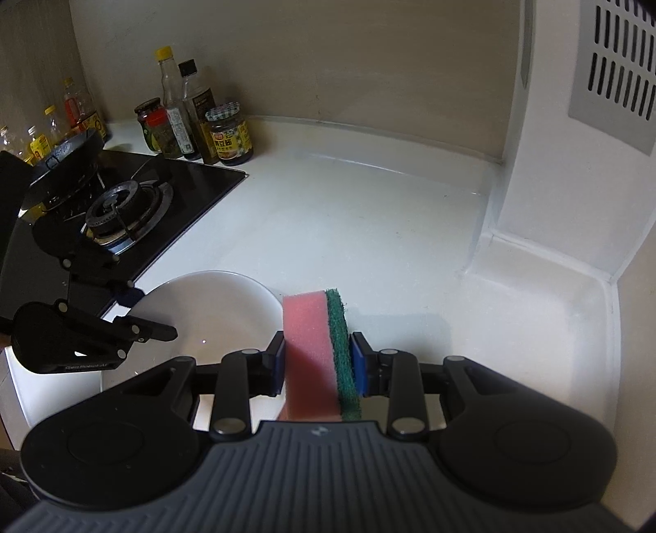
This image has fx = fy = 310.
measured distance the surface at (454, 41) to the surface at (332, 76): 179 millimeters
the surface at (555, 121) depth estimate: 148 millimeters
estimated depth of the surface at (332, 76): 368 millimeters
camera depth of the surface at (79, 393): 248 millimeters
the surface at (374, 178) or the surface at (454, 41) in front: The surface at (454, 41)
more distant of the surface at (558, 131) / the surface at (88, 280): The surface at (88, 280)
